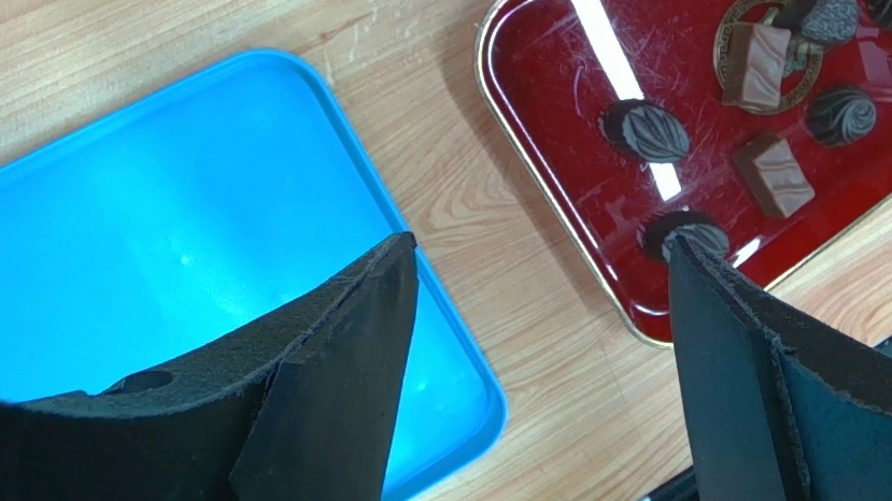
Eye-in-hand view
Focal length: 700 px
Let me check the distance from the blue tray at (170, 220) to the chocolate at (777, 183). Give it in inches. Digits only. 9.5
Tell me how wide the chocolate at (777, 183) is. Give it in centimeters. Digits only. 2.3
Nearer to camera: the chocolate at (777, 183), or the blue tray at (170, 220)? blue tray
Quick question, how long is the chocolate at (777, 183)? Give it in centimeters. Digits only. 3.7
